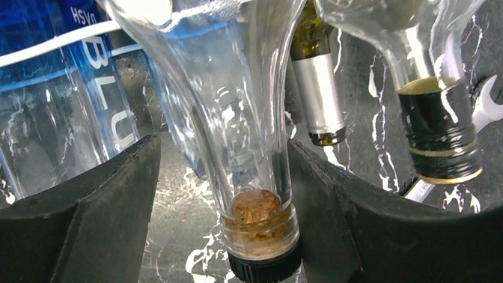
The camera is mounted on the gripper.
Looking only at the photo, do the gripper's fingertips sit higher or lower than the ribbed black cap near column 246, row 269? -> Higher.
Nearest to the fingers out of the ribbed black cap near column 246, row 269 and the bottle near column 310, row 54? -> The ribbed black cap.
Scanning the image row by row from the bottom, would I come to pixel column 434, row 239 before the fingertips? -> Yes.
